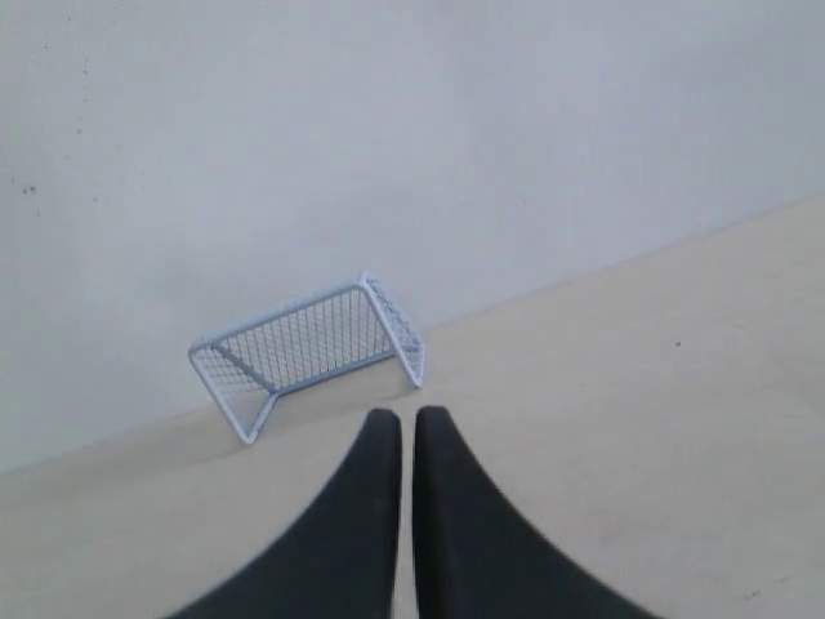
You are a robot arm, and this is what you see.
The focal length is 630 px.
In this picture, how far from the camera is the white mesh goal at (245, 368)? 73.2cm
